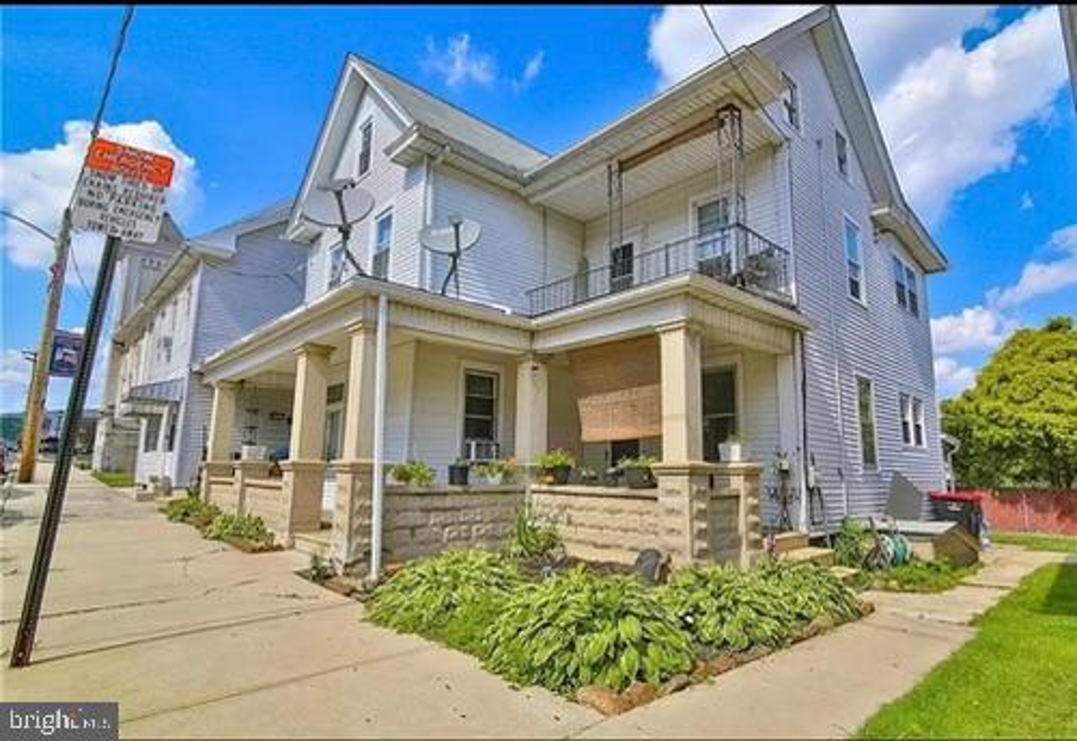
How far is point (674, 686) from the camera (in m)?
4.113
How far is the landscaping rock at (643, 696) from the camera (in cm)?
390.2
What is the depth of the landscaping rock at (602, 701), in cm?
379.3
